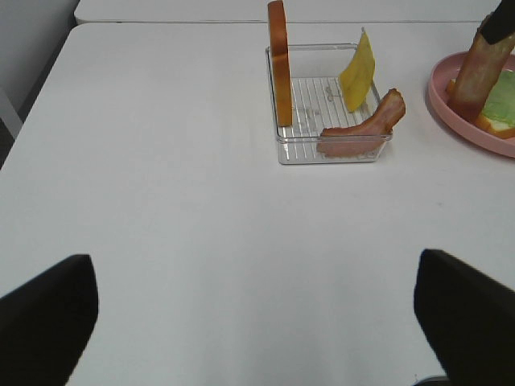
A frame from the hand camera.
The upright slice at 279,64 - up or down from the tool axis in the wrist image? up
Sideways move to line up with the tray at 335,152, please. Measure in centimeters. right 9.9
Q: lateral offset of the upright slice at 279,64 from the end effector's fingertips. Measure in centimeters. right 3.2
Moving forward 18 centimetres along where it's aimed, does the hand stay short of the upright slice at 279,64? yes
